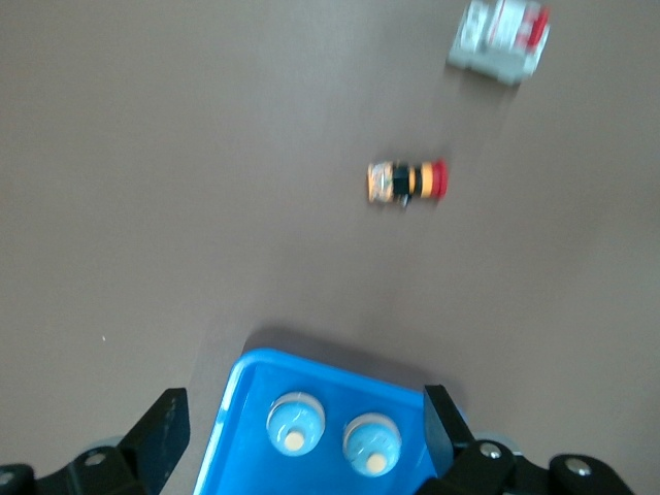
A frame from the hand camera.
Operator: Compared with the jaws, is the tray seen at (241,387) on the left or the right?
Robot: Left
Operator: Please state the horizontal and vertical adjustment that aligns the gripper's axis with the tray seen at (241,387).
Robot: 3 inches left, 5 inches down
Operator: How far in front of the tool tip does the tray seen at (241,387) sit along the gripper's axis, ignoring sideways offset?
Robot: 10 inches
